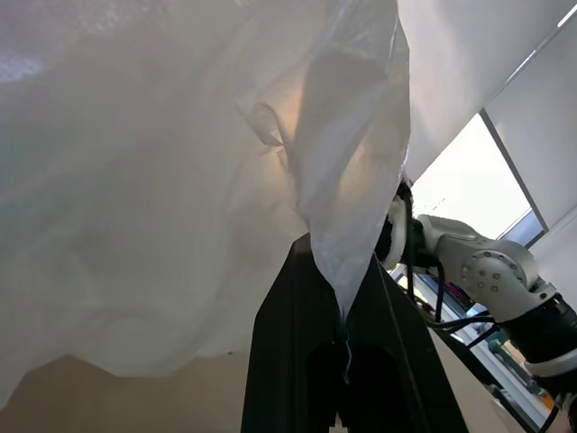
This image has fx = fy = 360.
Tell me which of the spot at (521, 317) and the spot at (326, 290) is more distant from the lens. Answer: spot at (521, 317)
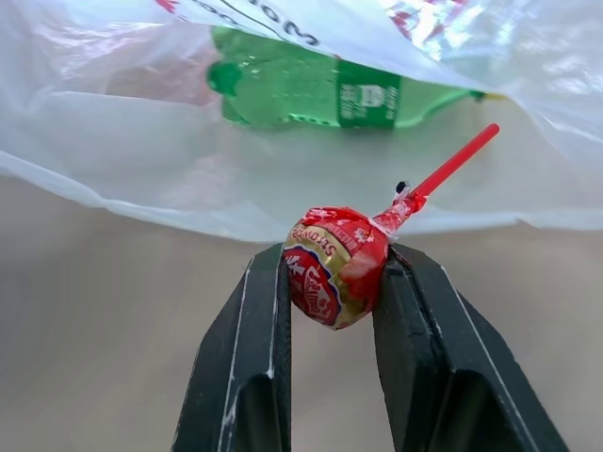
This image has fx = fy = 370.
Tell me which of the lollipop at pixel (334, 264) and the green bottle at pixel (312, 85) is more distant from the lens. Answer: green bottle
